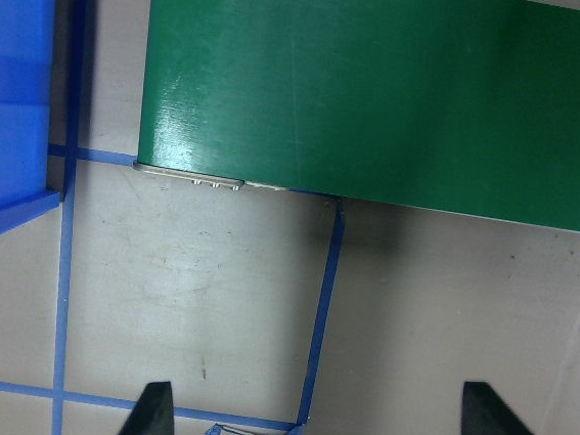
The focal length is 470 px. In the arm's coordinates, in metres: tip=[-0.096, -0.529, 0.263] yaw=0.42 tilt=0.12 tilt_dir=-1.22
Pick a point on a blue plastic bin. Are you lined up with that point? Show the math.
Blue plastic bin: at (6, 9)
Where the gripper would land: (301, 218)
Error right in the image ≈ -0.196 m
Error up in the image ≈ 0.162 m
Image right, in the arm's axes = (cos(yaw), sin(yaw)) = (cos(0.42), sin(0.42)) = (0.913, 0.408)
Image up, in the arm's axes = (-sin(yaw), cos(yaw)) = (-0.408, 0.913)
Move = error right · image right + error up · image up = -0.196 · (0.913, 0.408) + 0.162 · (-0.408, 0.913) = (-0.245, 0.068) m
New position = tip + move = (-0.096, -0.529) + (-0.245, 0.068) = (-0.341, -0.461) m
Distance to move = √((-0.245)² + 0.068²) = 0.254 m
Lined up (within 0.02 m)? 0.254 ≥ 0.02, so no
